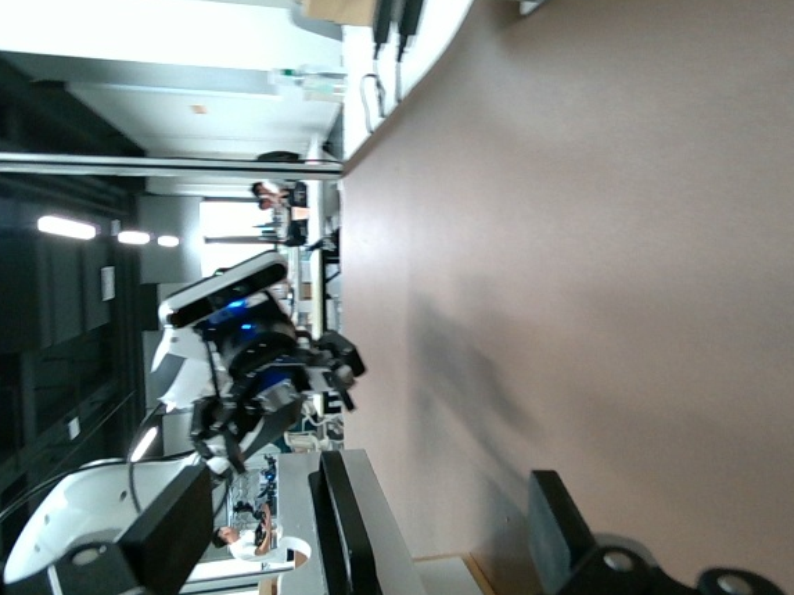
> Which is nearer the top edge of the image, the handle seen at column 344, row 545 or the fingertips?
The fingertips.
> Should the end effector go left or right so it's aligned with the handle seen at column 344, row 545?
Left.
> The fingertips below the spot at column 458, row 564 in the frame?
No.
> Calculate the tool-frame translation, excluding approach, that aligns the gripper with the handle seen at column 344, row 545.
2.2 centimeters left / 9.0 centimeters down.
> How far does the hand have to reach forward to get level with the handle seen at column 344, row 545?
10.6 centimeters.
